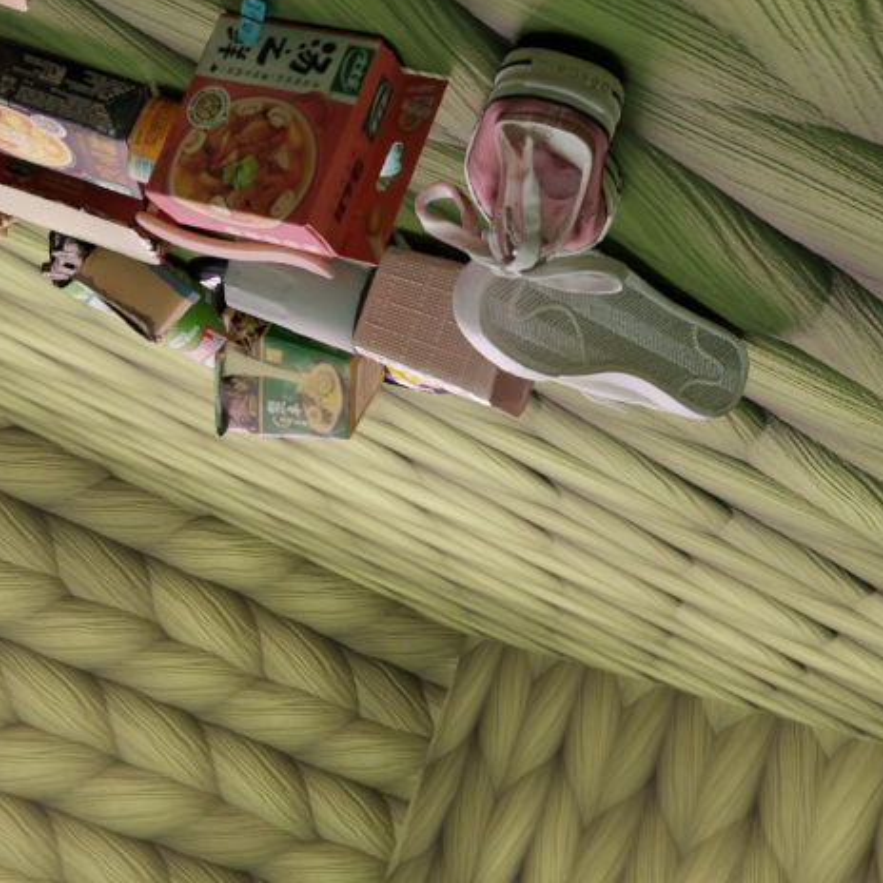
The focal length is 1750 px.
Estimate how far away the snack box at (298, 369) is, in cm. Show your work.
Edges: (216, 374), (384, 374)
Physical size across the view: about 12.8 cm
Size in pixels = 384 - 216 = 168 px
Distance = focal length * physical size / size in pixels = 1750 * 12.8 / 168 = 133.3 cm
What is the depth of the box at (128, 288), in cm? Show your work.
Edges: (86, 250), (180, 320)
Physical size across the view: about 9.5 cm
Size in pixels = sqrt((180 - 86)^2 + (320 - 250)^2) = 117 px
Distance = focal length * physical size / size in pixels = 1750 * 9.5 / 117 = 142.1 cm
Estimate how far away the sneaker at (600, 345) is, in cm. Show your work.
Edges: (452, 291), (749, 364)
Physical size across the view: about 19.5 cm
Size in pixels = sqrt((749 - 452)^2 + (364 - 291)^2) = 306 px
Distance = focal length * physical size / size in pixels = 1750 * 19.5 / 306 = 111.5 cm
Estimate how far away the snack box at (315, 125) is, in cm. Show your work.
Edges: (182, 96), (410, 178)
Physical size across the view: about 12.9 cm
Size in pixels = sqrt((410 - 182)^2 + (178 - 96)^2) = 242 px
Distance = focal length * physical size / size in pixels = 1750 * 12.9 / 242 = 93.3 cm
